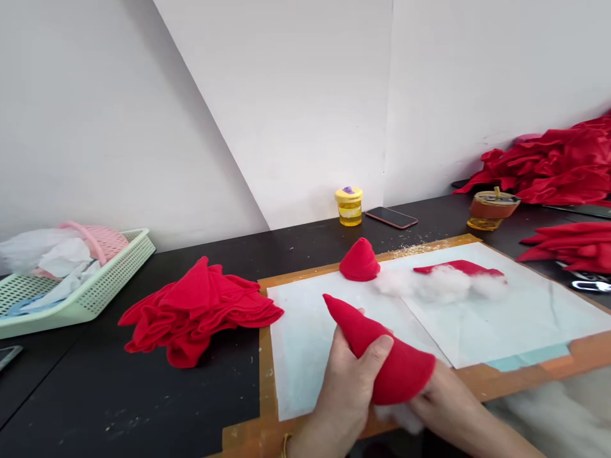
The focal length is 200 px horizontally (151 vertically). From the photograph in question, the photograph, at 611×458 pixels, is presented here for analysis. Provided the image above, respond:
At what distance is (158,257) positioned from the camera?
0.701 metres

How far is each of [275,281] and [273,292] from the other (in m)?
0.042

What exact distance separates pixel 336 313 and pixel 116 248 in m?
0.626

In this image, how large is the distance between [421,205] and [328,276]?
525mm

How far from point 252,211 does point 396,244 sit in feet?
1.505

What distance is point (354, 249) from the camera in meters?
0.389

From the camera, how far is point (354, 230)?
63.5 centimetres

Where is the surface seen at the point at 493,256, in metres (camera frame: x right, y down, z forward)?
(0.428, 0.082, 0.436)

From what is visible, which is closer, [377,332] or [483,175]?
[377,332]

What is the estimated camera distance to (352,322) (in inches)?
10.29

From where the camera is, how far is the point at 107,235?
22.08 inches

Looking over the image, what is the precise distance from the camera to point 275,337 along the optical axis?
1.174 ft

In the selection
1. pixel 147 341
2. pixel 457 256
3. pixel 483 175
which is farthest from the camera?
pixel 483 175

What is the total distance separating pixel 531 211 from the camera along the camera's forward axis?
57.1cm

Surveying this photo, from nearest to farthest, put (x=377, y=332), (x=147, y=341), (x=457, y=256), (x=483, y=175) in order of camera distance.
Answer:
(x=377, y=332) < (x=147, y=341) < (x=457, y=256) < (x=483, y=175)

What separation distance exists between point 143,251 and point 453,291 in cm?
82.1

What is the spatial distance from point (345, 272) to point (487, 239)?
1.296ft

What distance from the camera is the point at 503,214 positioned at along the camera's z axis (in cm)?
47.7

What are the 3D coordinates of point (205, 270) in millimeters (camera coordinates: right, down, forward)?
(-195, 109, 400)

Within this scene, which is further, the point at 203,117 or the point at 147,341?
the point at 203,117

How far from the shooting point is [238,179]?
0.573 m

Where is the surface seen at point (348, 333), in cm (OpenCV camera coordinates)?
(5.6, 17.9, 25.6)
